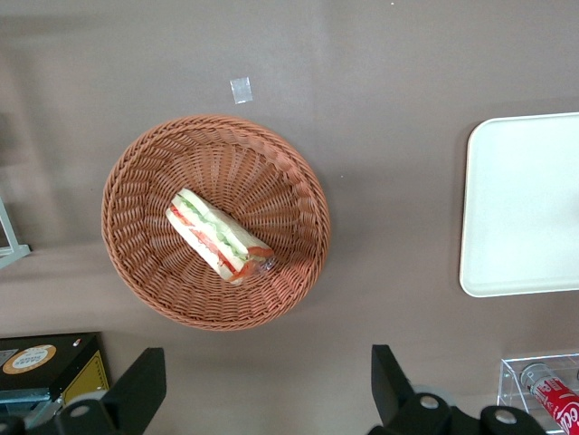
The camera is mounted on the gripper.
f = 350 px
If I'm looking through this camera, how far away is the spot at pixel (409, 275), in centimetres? 53.8 cm.
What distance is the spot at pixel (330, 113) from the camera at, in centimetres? 47.0 cm.
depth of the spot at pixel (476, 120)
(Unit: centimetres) 47.2 cm.
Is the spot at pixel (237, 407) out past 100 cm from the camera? No.
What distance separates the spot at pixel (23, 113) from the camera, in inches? 18.4 in.
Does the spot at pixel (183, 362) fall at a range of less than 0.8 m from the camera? Yes.
